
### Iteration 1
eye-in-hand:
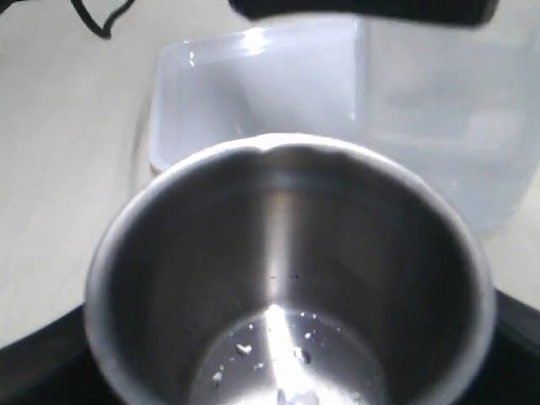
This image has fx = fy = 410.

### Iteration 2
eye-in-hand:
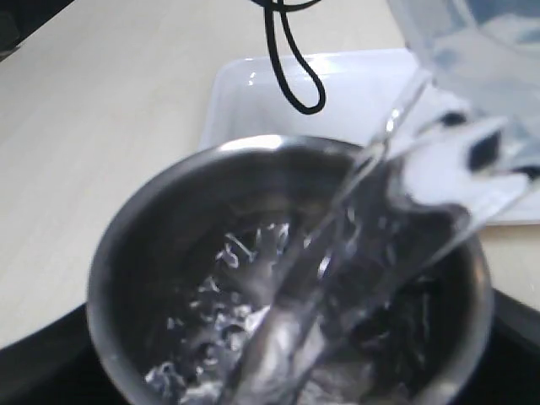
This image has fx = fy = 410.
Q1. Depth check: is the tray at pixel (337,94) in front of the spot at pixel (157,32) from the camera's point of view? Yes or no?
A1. yes

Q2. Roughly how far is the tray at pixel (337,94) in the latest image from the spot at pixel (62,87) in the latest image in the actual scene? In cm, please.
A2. around 22.2 cm

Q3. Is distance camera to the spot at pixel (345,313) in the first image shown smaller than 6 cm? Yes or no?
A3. no

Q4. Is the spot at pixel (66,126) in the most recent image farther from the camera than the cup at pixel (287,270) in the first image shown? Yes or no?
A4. yes

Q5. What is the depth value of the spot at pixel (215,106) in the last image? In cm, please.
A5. around 28.8 cm

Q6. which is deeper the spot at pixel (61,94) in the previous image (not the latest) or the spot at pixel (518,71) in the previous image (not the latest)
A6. the spot at pixel (61,94) in the previous image (not the latest)

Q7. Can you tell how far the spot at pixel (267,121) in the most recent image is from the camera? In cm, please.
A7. around 28.7 cm

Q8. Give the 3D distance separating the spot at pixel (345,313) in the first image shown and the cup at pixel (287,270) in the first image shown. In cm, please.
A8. around 2.0 cm

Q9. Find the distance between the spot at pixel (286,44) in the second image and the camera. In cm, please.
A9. around 39.1 cm

